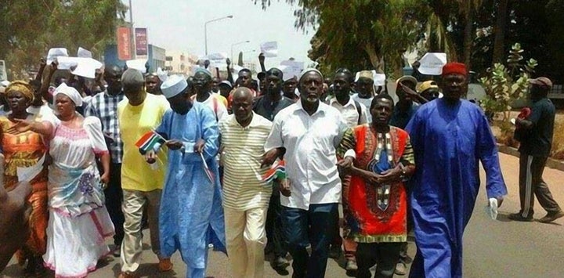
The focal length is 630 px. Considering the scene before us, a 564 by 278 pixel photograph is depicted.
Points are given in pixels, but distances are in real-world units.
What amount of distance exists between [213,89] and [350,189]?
5.03 metres

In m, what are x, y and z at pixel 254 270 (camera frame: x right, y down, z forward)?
(-0.22, 1.03, 4.89)

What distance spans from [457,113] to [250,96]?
155cm

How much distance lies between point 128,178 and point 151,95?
0.77 meters

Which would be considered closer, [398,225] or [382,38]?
[398,225]

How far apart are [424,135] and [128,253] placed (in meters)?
2.68

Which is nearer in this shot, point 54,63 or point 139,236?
point 139,236

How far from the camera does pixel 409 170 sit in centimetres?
458

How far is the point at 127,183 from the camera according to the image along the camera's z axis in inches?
215

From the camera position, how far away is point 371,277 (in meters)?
5.52

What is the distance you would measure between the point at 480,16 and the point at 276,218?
1280 inches

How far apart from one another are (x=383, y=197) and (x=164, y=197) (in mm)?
1773

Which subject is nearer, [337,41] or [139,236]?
[139,236]

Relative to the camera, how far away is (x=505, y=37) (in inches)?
1372

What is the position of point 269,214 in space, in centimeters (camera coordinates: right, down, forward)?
(-12, 77, 642)

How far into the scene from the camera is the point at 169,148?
491 cm

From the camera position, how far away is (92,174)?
556cm

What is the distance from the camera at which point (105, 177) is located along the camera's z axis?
5.65 metres

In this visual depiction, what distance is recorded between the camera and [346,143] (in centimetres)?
467

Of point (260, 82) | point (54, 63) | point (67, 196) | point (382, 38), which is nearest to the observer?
point (67, 196)

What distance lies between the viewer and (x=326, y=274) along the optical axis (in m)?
5.77

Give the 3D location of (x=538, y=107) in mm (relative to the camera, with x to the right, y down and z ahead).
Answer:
(3167, -387, 7719)

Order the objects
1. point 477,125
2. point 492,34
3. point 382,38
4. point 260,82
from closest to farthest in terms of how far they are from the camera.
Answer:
point 477,125, point 260,82, point 382,38, point 492,34
